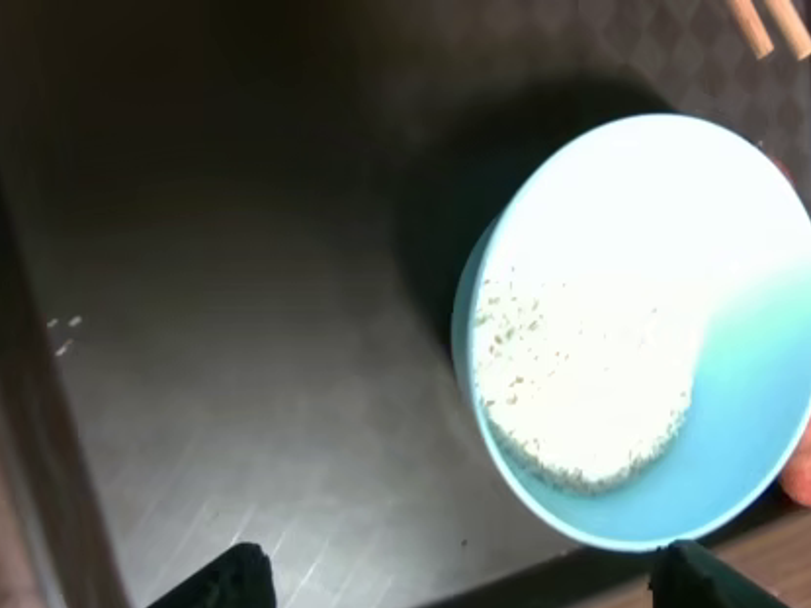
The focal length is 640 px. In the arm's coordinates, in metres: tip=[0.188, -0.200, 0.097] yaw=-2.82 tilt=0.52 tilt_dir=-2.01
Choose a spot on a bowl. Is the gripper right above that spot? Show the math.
Bowl: at (659, 202)
Spot straight below the gripper: (328, 434)
Error right in the image: about 0.097 m
Error up in the image: about 0.072 m
Image right, in the arm's axes = (cos(yaw), sin(yaw)) = (cos(-2.82), sin(-2.82)) = (-0.949, -0.316)
Image up, in the arm's axes = (-sin(yaw), cos(yaw)) = (0.316, -0.949)
Move = error right * image right + error up * image up = 0.097 * (-0.949, -0.316) + 0.072 * (0.316, -0.949) = (-0.069, -0.099) m
New position = tip + move = (0.188, -0.200) + (-0.069, -0.099) = (0.119, -0.299) m
Distance to move = sqrt((-0.069)^2 + (-0.099)^2) = 0.121 m
Lined up (within 0.02 m)? 0.121 >= 0.02, so no
